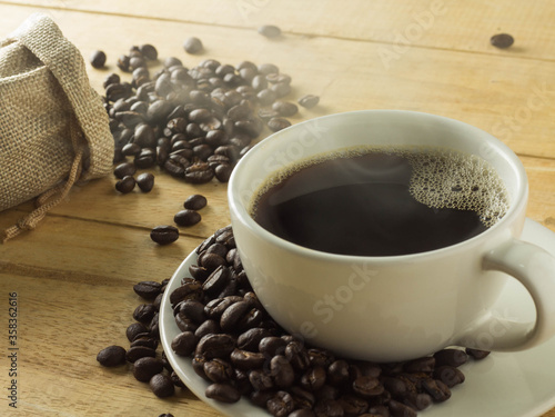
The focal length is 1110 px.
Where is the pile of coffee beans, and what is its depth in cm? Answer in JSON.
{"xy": [191, 113], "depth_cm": 48.6}
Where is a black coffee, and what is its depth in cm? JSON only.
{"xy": [383, 202], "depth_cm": 34.3}
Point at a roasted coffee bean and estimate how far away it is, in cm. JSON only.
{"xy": [215, 346], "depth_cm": 32.5}
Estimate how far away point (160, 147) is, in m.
0.472
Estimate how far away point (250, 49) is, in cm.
56.9
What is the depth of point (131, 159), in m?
0.479
